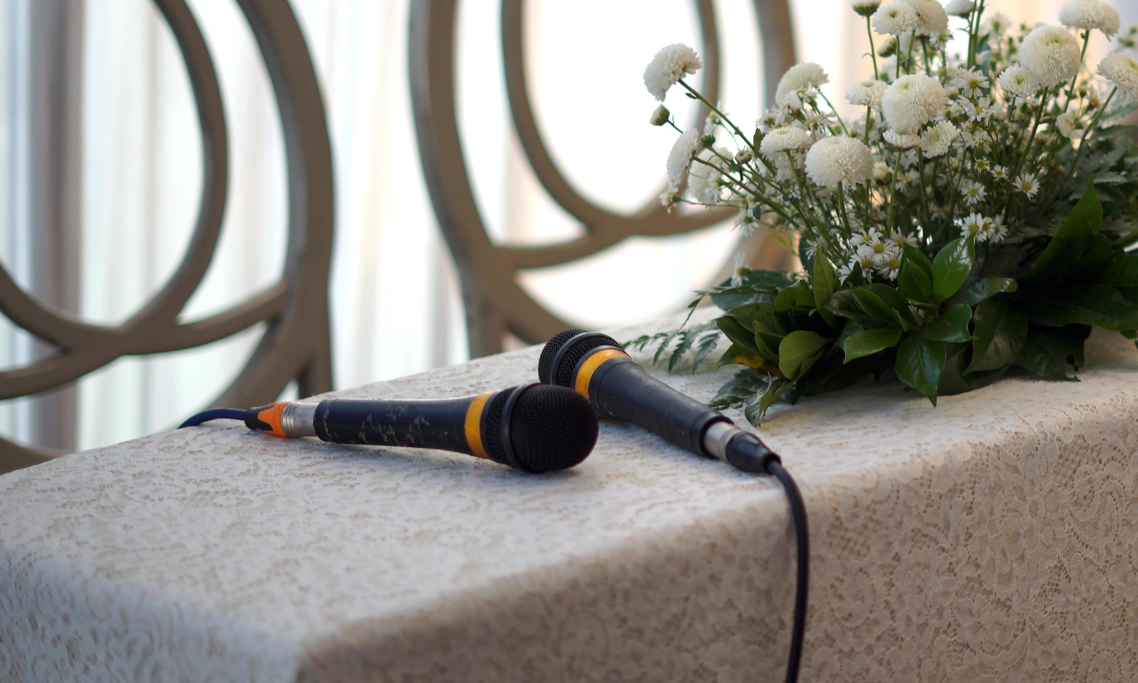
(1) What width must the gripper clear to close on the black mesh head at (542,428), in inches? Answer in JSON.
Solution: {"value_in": 2.0}
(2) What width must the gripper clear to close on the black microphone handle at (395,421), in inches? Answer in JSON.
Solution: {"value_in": 1.1}
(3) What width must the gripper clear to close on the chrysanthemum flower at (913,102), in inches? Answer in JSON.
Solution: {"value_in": 1.7}
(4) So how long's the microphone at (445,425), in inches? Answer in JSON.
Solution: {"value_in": 9.7}
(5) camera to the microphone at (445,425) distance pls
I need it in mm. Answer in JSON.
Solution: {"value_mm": 751}
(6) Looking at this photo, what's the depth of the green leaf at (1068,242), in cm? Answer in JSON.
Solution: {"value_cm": 89.5}
